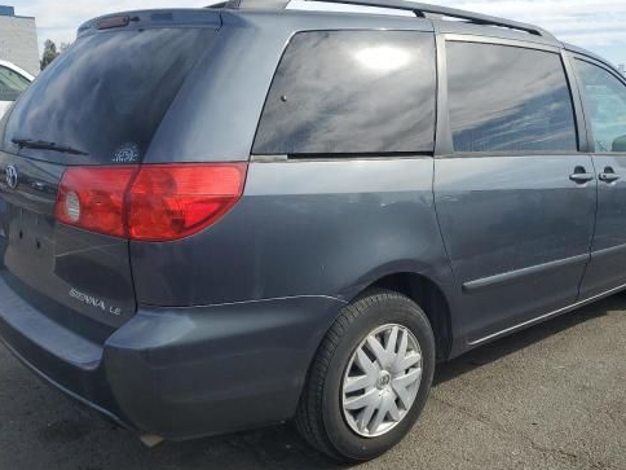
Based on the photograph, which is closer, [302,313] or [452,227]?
[302,313]

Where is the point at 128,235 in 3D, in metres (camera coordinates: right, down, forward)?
(-0.61, 0.00, 2.34)

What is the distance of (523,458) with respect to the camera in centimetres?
294

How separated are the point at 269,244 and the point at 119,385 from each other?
2.24ft

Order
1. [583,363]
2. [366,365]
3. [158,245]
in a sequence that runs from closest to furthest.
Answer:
[158,245], [366,365], [583,363]

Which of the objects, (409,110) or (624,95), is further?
(624,95)

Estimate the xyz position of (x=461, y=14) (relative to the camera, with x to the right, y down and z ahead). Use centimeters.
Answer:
(73, -109, 347)

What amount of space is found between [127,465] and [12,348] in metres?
0.68

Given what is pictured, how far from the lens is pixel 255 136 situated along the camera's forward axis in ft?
8.11

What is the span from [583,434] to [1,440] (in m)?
2.62

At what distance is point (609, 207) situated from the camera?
4011mm

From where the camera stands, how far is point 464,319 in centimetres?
324

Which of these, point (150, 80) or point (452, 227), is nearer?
point (150, 80)

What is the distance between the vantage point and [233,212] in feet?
7.78

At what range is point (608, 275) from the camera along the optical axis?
420 cm

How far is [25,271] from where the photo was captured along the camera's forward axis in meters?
2.96

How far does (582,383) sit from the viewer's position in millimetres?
3686

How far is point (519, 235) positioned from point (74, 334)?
2.07 meters

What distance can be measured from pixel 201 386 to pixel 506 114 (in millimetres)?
2034

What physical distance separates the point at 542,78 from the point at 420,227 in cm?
141

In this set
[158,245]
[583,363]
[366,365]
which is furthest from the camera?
[583,363]

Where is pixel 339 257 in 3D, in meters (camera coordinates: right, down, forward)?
(0.10, 0.08, 2.59)

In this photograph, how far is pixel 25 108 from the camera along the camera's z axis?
317cm
